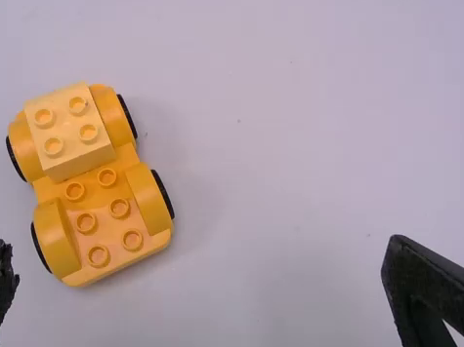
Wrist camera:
Input: Am I, at my fingertips, closer than 2.9 inches to the yellow brick at <69, 134>?
Output: no
